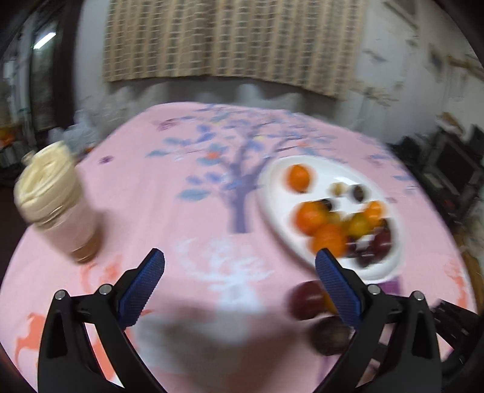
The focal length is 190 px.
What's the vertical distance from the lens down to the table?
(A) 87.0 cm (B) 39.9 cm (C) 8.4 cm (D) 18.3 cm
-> D
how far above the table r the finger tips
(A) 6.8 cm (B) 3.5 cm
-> A
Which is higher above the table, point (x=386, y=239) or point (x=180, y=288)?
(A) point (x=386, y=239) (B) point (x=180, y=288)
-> A
